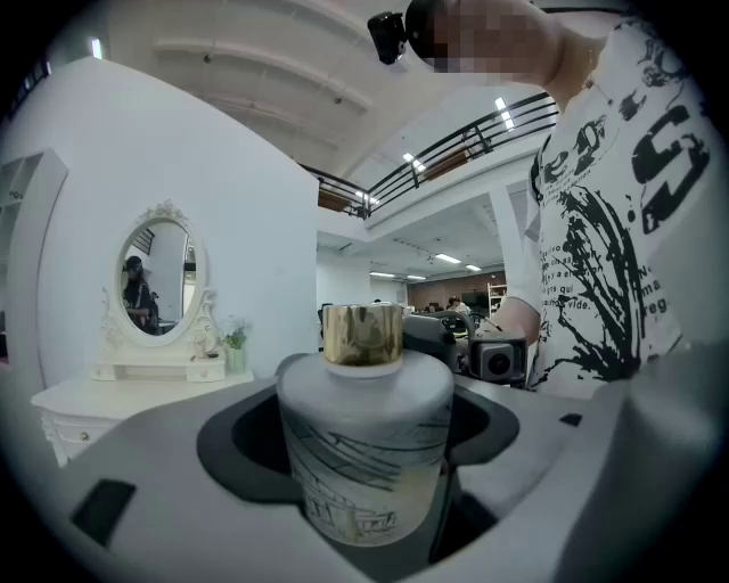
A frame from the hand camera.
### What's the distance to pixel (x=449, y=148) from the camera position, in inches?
88.4

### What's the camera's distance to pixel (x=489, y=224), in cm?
284.6

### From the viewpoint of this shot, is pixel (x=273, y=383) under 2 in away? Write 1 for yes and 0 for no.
0

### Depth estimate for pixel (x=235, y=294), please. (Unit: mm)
769

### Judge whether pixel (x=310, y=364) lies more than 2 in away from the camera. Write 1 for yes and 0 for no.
1

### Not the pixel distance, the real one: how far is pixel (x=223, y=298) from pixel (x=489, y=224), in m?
4.061

